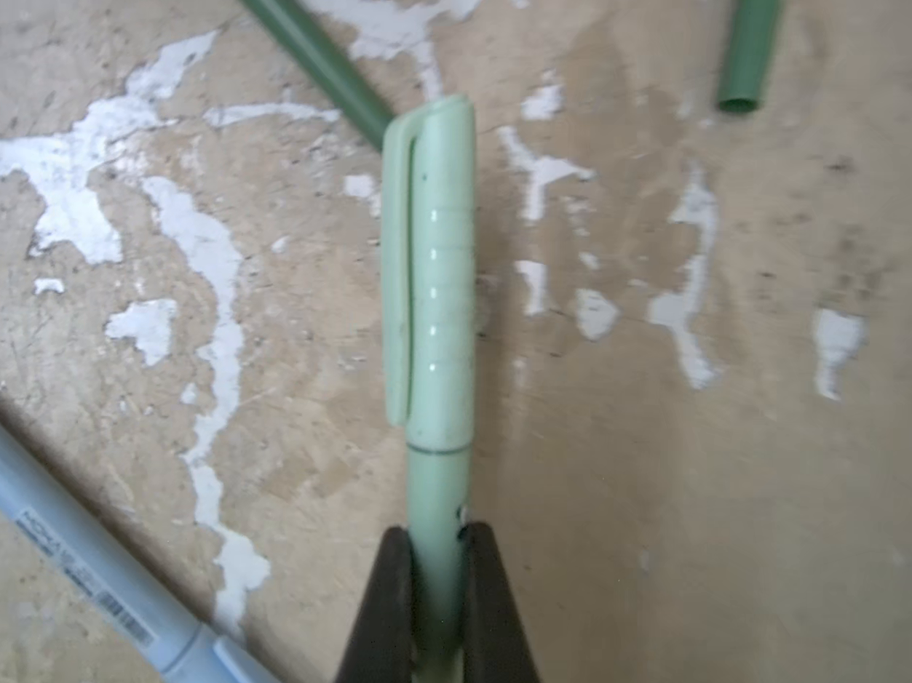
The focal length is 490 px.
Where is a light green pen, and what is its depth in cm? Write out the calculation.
Position in the image: (429, 141)
Edges: (387, 406), (473, 407)
Span in the image = √((473 - 387)² + (407 - 406)²) = 86 px
Actual span ≈ 1.5 cm
Depth = focal length · actual span / span in the image = 490 · 1.5 / 86 = 8.5 cm
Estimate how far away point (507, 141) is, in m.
0.147
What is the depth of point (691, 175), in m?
0.162
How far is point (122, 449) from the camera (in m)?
0.125
